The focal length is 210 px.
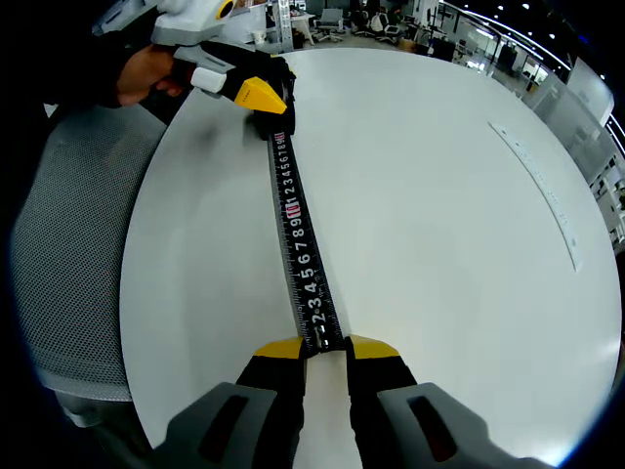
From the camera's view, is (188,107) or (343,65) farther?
(343,65)

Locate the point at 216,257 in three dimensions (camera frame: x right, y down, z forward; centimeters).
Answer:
(-8.4, 1.4, 15.3)

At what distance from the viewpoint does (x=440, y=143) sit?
20.3 cm

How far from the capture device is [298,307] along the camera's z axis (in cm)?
12.3

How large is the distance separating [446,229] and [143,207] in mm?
329

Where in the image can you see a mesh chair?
(69, 245)

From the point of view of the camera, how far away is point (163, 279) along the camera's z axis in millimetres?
145

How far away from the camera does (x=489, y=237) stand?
0.491 ft

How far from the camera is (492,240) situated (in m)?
0.148

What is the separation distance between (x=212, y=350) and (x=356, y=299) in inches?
4.44

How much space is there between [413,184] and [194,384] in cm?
25.5

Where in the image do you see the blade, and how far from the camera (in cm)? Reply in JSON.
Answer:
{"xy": [298, 229], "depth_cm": 14.5}

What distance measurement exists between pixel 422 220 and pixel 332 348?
4.82 inches

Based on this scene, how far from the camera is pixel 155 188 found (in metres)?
0.195

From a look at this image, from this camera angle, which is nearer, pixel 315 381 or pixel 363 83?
pixel 315 381

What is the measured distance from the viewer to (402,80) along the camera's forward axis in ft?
0.947

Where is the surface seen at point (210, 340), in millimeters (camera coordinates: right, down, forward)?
(-81, 74, 125)

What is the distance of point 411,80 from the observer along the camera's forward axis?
0.293 metres

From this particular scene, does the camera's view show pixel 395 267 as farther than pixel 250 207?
No
